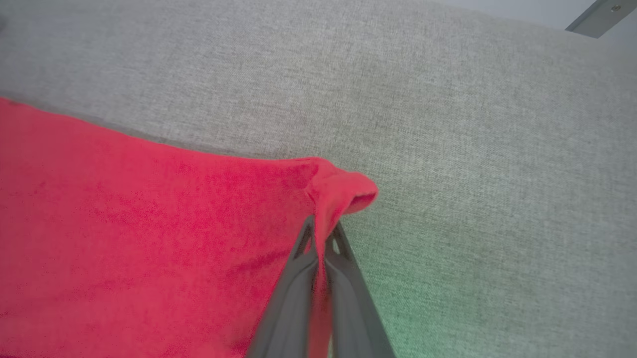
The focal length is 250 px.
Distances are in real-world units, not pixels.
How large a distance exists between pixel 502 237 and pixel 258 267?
129 mm

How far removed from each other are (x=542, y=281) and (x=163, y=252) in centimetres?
19.7

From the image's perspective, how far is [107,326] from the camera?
11.0cm

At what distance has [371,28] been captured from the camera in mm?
166

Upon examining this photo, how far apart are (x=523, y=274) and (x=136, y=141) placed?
22.3cm

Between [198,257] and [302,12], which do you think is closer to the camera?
[198,257]

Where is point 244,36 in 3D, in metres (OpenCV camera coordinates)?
(-0.050, -0.097, 0.164)

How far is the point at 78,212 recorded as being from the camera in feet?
0.408

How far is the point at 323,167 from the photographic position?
0.404 ft

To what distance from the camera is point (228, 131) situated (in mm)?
143

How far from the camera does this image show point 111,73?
15.6 cm

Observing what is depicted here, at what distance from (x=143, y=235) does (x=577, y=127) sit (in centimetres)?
25.9

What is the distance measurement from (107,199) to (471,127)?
0.208 metres

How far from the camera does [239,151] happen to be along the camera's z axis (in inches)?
5.50

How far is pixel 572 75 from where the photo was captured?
156mm

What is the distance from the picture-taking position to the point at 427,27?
166 millimetres

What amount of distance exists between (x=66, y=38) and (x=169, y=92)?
105mm

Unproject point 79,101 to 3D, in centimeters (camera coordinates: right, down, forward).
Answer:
(-15.4, -5.1, 15.1)

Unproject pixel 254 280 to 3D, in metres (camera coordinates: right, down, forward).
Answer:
(-0.030, 0.048, 0.117)

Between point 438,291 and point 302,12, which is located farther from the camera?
point 302,12
